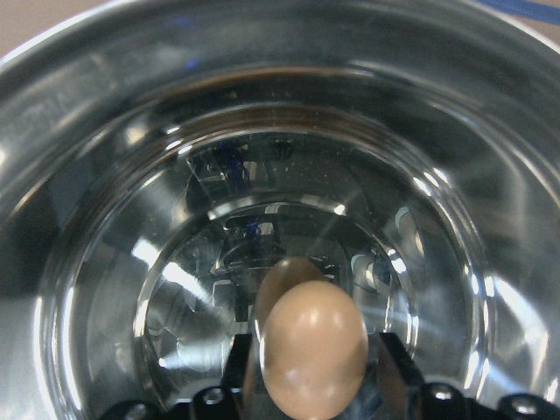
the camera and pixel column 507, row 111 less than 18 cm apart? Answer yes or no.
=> yes
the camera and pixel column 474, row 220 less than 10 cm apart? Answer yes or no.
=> no
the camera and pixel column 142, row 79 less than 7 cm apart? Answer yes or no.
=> no
